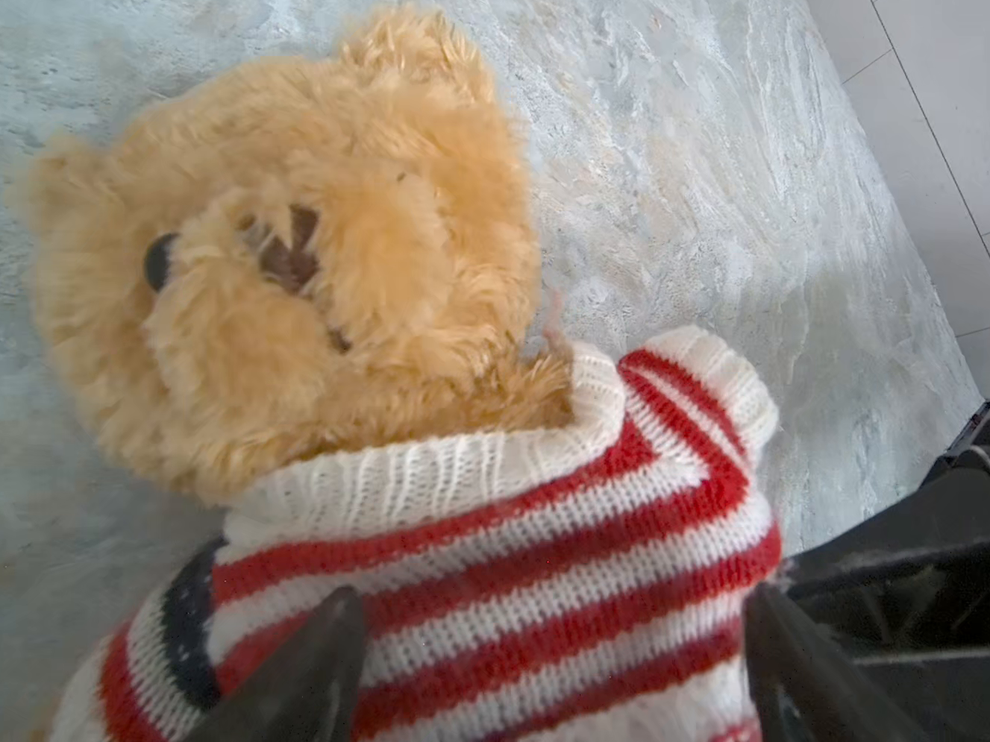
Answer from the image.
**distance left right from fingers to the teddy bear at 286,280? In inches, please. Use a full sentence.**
In the left-right direction, the teddy bear at 286,280 is displaced from the claw by 2.4 in left.

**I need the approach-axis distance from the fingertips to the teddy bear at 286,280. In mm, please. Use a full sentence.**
Measured along the approach axis, the fingertips are short of the teddy bear at 286,280 by 46 mm.

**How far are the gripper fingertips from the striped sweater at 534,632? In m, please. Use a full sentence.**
The striped sweater at 534,632 is located 0.012 m from the end effector's fingertips.

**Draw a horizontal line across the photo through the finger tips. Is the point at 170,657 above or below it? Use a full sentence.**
The point at 170,657 appears below the finger tips in the photo.

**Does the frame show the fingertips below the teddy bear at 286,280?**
Yes.

